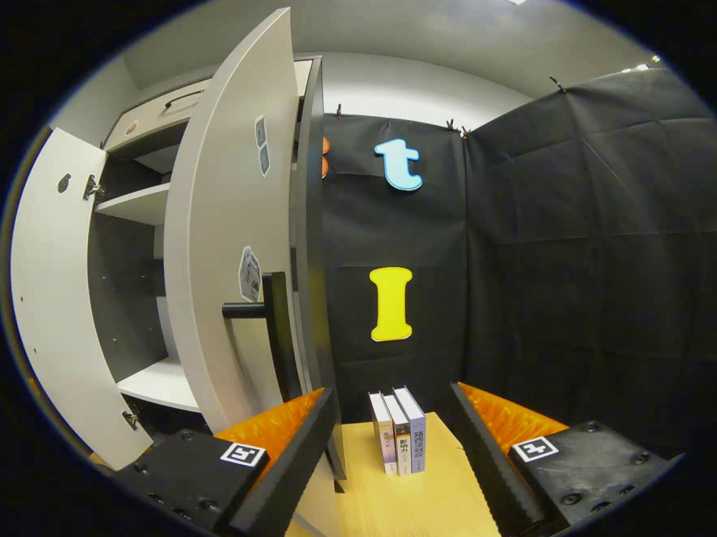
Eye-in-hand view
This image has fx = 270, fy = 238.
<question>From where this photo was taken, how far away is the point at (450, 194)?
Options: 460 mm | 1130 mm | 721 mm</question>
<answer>1130 mm</answer>
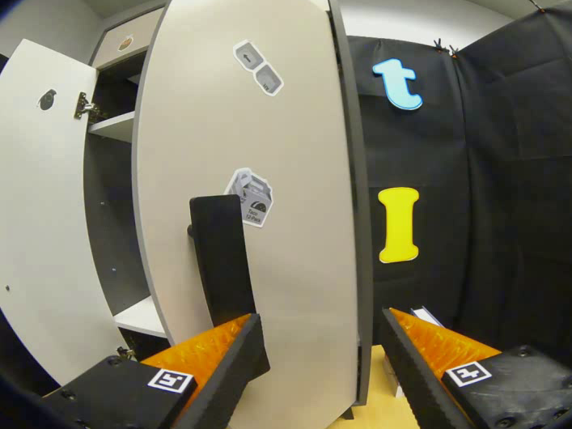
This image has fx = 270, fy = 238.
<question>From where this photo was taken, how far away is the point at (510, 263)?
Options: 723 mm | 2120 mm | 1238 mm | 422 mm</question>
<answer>723 mm</answer>
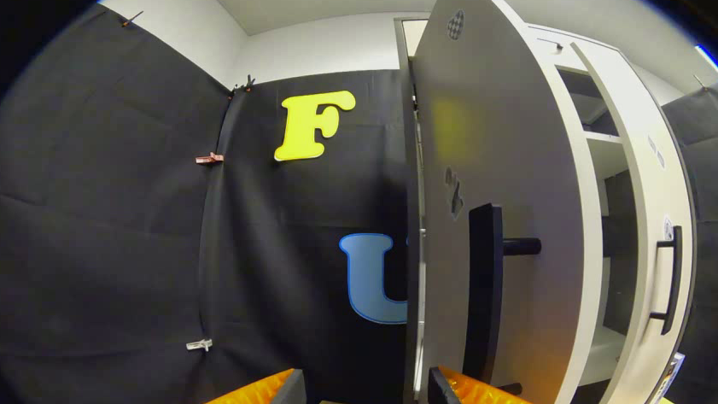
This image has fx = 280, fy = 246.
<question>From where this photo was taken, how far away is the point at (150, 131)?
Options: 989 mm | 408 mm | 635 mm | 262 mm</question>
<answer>635 mm</answer>
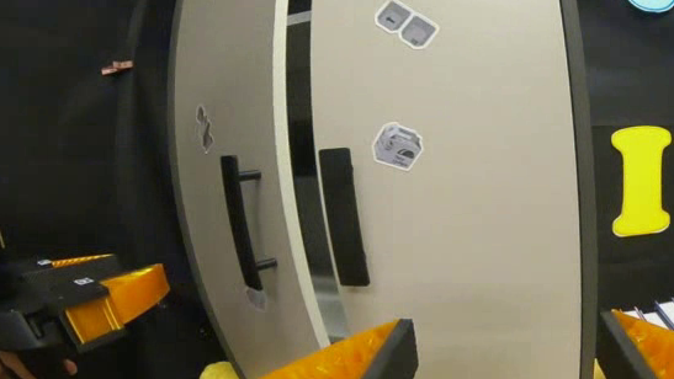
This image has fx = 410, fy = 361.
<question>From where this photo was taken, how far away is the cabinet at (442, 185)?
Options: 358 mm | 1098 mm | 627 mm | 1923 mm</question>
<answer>358 mm</answer>
